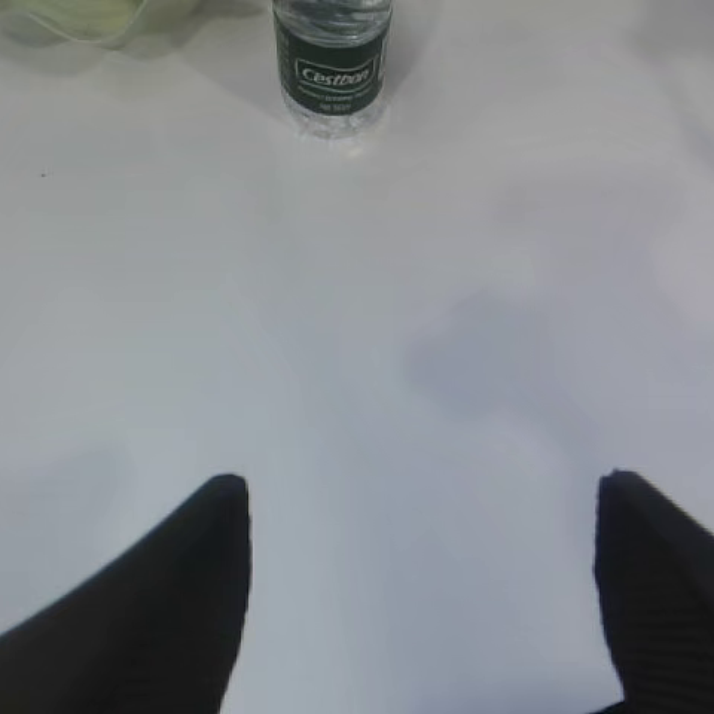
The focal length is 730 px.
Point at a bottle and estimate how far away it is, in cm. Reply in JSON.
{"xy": [332, 40], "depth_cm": 35.8}
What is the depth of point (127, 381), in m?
0.371
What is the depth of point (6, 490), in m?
0.347
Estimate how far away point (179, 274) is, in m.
0.394
